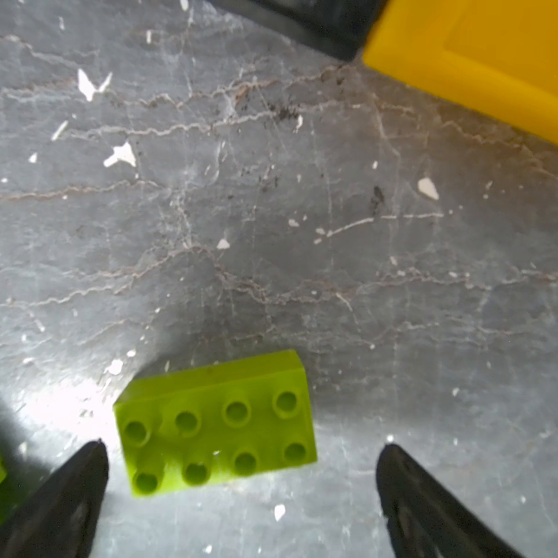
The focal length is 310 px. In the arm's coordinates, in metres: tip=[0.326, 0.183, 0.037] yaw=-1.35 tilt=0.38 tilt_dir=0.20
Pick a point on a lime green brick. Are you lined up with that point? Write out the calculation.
Lime green brick: pixel (218, 423)
Spot straight below the gripper: (241, 447)
Gap right in the image ≈ -0.007 m
Gap up in the image ≈ 0.007 m
Image right, in the arm's axes = (cos(yaw), sin(yaw)) = (cos(-1.35), sin(-1.35)) = (0.219, -0.976)
Image up, in the arm's axes = (-sin(yaw), cos(yaw)) = (0.976, 0.219)
Move = gap right * image right + gap up * image up = -0.007 * (0.219, -0.976) + 0.007 * (0.976, 0.219) = (0.005, 0.008) m
Goal = tip + move = (0.326, 0.183) + (0.005, 0.008) = (0.331, 0.191) m
Length of the move = sqrt(0.005^2 + 0.008^2) = 0.009 m
Lined up (within 0.02 m)? 0.009 < 0.02, so yes
